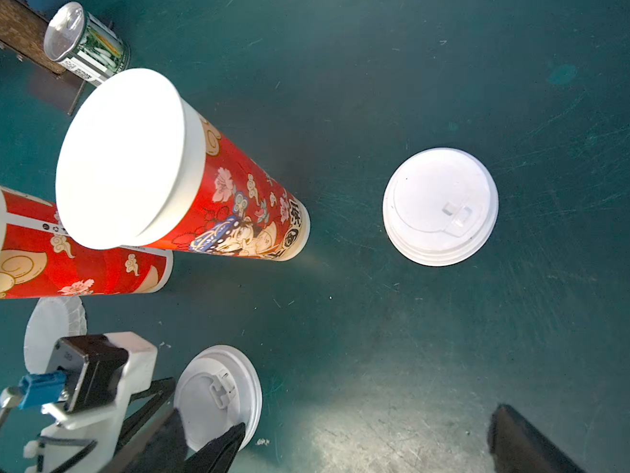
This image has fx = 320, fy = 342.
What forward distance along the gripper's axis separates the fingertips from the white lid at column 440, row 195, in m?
0.186 metres
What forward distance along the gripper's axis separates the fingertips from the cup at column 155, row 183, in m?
0.086 metres
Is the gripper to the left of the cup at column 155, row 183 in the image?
No
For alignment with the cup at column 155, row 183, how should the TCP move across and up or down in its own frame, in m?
Left by 0.084 metres; up by 0.045 metres
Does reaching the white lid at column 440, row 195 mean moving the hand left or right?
Right
